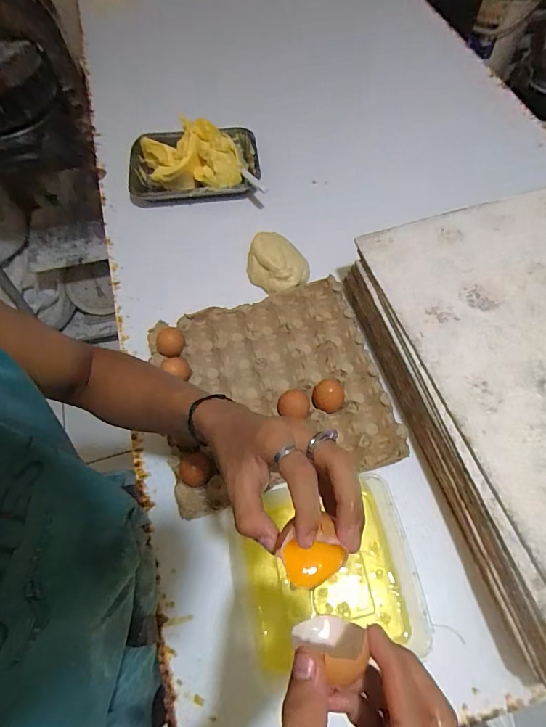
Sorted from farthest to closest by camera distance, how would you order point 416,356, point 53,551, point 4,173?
point 4,173 → point 416,356 → point 53,551

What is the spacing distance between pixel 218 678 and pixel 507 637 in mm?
343

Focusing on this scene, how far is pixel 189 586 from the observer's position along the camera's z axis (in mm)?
519

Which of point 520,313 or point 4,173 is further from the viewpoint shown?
point 4,173

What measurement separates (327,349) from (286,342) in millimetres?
69

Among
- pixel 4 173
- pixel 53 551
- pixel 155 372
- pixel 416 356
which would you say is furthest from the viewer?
pixel 4 173

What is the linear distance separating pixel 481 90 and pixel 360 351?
2.845 feet

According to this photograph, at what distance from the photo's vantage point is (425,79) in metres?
1.222

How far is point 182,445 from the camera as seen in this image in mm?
547

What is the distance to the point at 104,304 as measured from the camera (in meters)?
1.568

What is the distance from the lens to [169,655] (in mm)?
485

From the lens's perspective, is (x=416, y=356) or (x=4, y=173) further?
(x=4, y=173)

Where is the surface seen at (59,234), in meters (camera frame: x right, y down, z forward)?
(-0.716, -0.433, 1.375)

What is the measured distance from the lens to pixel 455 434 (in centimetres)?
49.7

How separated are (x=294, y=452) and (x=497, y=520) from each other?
333 millimetres

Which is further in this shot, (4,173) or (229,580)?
(4,173)

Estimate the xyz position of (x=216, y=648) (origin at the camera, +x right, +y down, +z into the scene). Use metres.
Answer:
(-0.067, 0.341, 0.489)

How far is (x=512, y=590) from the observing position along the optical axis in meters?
0.440

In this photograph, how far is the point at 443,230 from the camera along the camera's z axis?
2.067 ft

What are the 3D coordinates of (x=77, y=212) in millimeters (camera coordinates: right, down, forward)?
(-732, -566, 1530)

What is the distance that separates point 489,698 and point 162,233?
1730 millimetres

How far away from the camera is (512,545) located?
0.438 metres

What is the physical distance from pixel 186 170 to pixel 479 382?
647 millimetres
